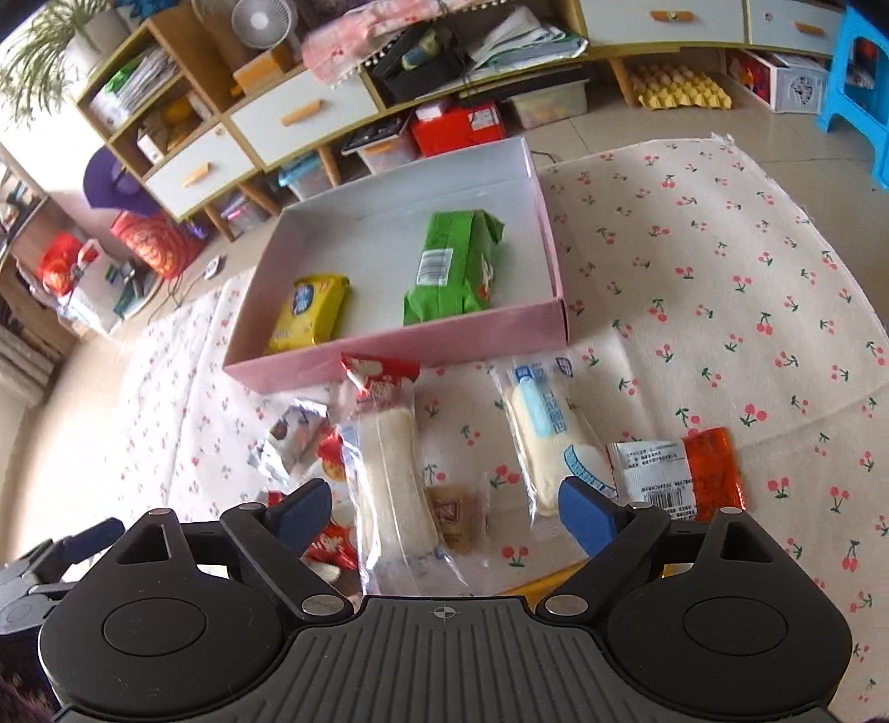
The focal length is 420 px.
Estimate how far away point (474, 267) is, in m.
0.26
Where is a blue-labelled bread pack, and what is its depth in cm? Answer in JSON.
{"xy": [548, 440], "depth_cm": 20.5}
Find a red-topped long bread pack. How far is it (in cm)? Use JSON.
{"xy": [389, 462], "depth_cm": 21.0}
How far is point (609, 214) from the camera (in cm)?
29.3
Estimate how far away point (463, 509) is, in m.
0.21
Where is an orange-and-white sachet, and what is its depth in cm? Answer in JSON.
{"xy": [681, 470], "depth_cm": 17.9}
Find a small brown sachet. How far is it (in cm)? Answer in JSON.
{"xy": [456, 515], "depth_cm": 20.6}
